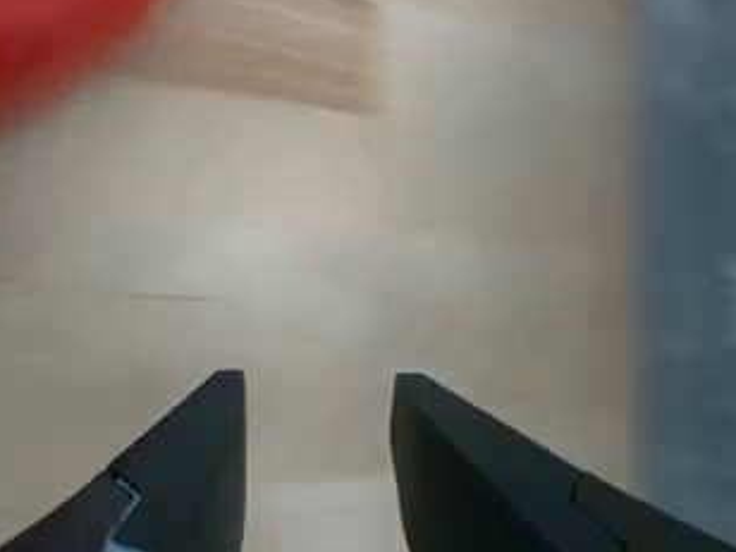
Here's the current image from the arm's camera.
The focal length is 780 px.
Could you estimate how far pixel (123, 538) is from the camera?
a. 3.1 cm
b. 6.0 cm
b
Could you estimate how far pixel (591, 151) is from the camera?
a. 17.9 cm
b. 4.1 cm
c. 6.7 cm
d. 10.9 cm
a
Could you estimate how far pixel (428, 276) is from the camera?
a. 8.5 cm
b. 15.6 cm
b
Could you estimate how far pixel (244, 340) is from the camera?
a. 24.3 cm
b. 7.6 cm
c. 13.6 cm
c
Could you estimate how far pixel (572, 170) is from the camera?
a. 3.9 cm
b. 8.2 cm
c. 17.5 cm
c
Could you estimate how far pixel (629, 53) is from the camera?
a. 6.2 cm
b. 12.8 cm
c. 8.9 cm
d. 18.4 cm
d
